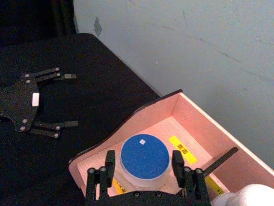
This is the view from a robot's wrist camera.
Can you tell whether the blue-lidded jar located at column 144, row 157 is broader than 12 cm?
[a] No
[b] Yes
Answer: [a]
